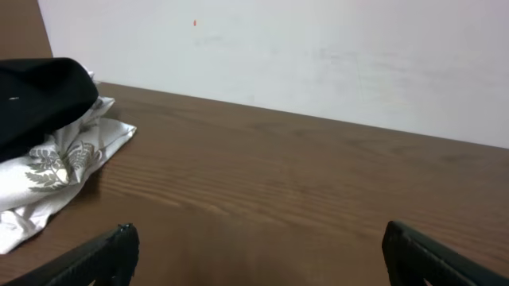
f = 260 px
[request] In this picture, the dark garment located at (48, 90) is left of the gripper or right?
[reply] Left
[request] Tool tip moves 8.4 centimetres along its heading. Still short of the dark garment afterwards? Answer yes or no.
[reply] Yes
